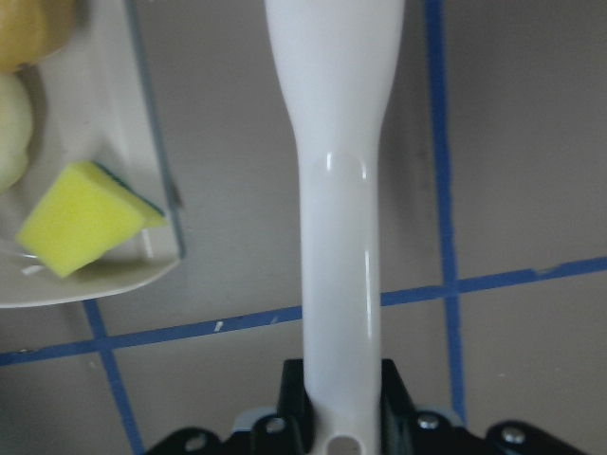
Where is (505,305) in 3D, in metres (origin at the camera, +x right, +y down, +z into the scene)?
(0.135, 0.052, 0.296)

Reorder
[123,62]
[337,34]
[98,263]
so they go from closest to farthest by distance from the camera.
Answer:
[337,34], [123,62], [98,263]

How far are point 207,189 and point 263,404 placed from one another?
0.538ft

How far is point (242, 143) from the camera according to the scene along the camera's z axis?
0.267 m

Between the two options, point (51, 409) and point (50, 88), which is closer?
point (50, 88)

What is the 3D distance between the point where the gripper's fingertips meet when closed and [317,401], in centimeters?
3.4

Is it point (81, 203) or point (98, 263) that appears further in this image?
point (98, 263)

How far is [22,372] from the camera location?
12.54 inches

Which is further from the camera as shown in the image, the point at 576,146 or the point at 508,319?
the point at 508,319

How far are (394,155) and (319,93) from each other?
0.492 ft

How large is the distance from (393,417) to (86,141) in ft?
0.774

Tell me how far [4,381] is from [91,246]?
150 mm

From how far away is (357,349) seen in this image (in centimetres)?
12.6

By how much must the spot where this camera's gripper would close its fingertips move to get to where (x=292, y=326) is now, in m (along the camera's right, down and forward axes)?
(-0.021, 0.010, 0.143)

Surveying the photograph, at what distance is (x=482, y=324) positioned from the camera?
0.300 metres

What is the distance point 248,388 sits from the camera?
319 millimetres

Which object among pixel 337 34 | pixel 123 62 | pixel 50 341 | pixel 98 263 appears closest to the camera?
pixel 337 34

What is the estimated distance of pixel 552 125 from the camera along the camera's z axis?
10.25 inches

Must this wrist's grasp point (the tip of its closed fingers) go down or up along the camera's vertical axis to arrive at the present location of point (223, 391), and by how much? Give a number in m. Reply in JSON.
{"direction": "down", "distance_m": 0.060}

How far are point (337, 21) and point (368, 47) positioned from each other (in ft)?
0.037

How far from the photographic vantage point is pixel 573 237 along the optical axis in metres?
0.281

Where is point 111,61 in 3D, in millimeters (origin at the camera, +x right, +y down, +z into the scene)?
(-111, -96, 252)

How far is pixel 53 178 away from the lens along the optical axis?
27.1 cm

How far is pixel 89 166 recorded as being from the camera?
0.863 feet

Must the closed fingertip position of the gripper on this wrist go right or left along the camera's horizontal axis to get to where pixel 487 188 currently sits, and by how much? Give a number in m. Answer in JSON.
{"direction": "right", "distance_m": 0.100}

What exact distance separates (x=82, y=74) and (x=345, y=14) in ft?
0.639

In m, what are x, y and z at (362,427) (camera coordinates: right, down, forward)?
(0.017, 0.058, 0.127)
